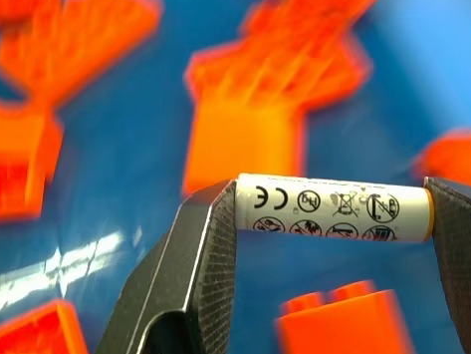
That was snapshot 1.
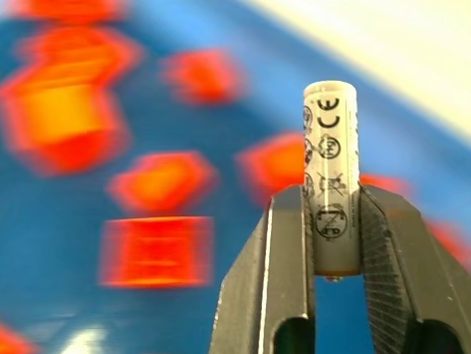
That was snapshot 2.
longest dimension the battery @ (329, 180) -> about 4.7 cm
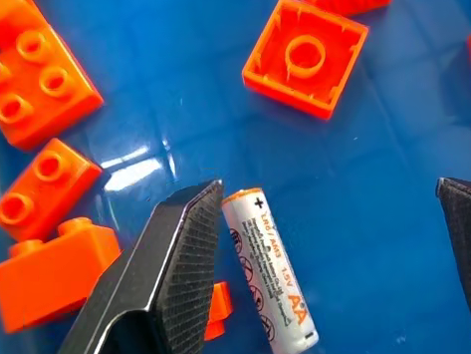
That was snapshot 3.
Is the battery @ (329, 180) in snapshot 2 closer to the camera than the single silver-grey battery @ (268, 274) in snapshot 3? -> yes
